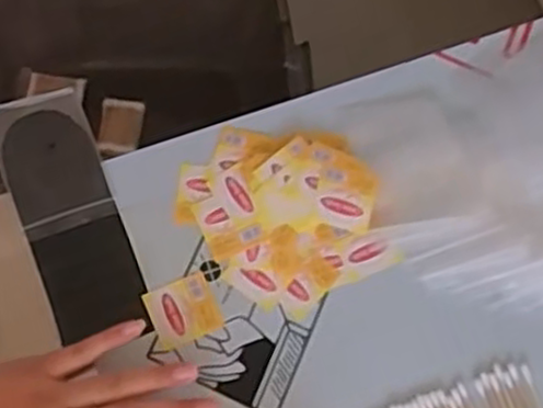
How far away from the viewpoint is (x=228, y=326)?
502mm

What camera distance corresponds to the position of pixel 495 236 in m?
0.54

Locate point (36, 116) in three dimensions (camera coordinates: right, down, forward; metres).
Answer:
(-0.160, -0.060, 0.514)

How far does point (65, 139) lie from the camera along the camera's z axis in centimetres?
51.2

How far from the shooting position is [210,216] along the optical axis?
1.701 ft

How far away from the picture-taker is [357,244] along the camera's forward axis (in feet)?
1.74

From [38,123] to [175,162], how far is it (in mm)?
98

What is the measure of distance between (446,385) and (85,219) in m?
0.25

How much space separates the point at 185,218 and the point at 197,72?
1.823ft

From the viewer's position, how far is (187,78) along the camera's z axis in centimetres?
104.6

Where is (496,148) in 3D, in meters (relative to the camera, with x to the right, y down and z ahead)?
(0.152, -0.038, 0.561)

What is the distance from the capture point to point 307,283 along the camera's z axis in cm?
51.9

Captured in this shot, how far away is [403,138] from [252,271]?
13.9 centimetres

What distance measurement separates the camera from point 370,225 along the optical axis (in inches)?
20.95

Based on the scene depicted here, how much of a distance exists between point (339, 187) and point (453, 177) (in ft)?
0.26

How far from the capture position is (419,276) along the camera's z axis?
0.53 meters

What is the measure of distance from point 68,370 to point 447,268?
10.02 inches

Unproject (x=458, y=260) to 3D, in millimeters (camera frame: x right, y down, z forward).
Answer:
(120, 37, 533)
